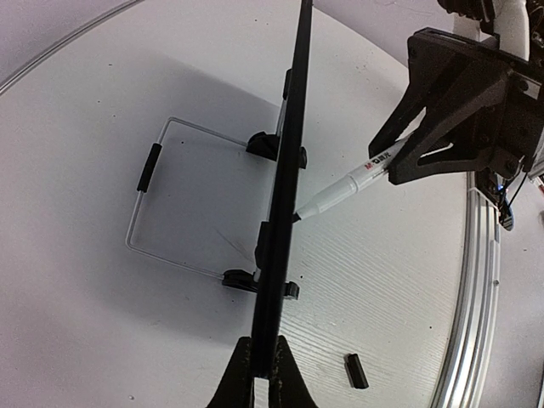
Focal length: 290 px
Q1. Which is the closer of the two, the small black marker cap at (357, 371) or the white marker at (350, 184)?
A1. The white marker

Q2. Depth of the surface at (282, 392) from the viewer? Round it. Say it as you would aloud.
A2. Six centimetres

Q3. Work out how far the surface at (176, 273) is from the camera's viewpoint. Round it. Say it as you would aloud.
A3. Twenty-six centimetres

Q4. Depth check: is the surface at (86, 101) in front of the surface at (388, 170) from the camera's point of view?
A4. No

